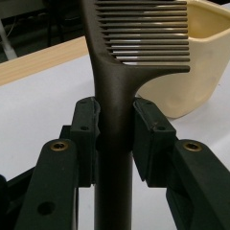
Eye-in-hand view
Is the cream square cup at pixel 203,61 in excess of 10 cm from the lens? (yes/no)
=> Yes.
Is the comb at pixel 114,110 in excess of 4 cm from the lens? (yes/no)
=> Yes.
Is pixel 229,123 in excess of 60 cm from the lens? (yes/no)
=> No.
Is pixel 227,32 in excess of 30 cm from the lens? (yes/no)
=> No.
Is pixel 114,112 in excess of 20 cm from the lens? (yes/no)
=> No.
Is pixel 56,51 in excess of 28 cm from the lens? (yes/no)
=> Yes.
